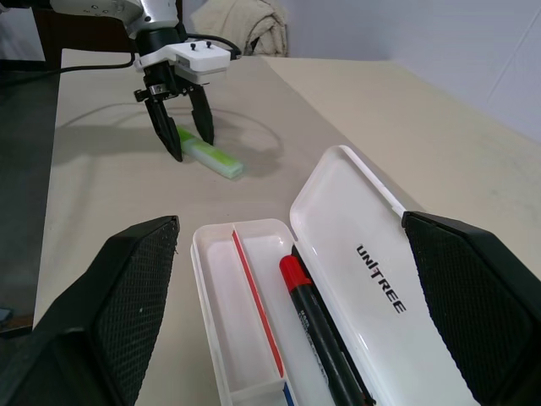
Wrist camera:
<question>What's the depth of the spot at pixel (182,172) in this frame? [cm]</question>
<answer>37.1cm</answer>
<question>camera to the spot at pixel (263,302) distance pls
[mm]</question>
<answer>262mm</answer>
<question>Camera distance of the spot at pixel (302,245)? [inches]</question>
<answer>11.1in</answer>
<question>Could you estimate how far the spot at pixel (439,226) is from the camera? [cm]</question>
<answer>8.4cm</answer>
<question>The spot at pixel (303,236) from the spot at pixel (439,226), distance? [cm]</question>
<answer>20.4cm</answer>
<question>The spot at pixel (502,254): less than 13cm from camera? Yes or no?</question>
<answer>yes</answer>
